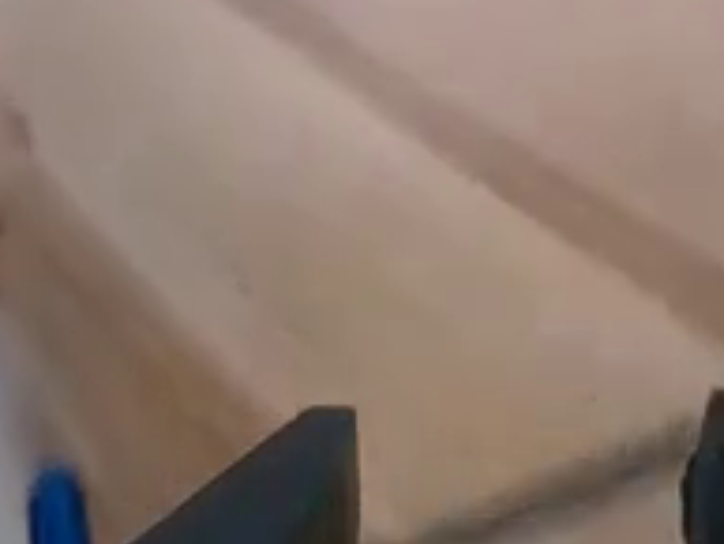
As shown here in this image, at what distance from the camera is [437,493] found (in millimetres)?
128

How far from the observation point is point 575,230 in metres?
0.12

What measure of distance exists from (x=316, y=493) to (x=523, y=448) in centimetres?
4.0

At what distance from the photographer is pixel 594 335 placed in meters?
0.11

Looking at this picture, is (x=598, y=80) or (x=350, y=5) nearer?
(x=598, y=80)

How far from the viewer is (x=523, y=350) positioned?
4.71 inches

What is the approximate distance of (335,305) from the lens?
143 millimetres

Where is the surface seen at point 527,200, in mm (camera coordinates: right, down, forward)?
(16, -7, 120)

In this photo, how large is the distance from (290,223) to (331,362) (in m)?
0.02

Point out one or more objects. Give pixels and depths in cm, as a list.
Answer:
- shaft (605,463): 11.1 cm

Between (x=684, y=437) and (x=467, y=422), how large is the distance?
0.088ft

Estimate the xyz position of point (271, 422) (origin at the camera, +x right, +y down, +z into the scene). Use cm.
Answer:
(-1.1, 1.9, 15.3)

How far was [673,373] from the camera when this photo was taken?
106 millimetres

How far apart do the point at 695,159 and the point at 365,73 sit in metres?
0.05

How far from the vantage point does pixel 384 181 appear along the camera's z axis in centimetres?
13.7

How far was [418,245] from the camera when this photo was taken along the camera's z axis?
13.2cm
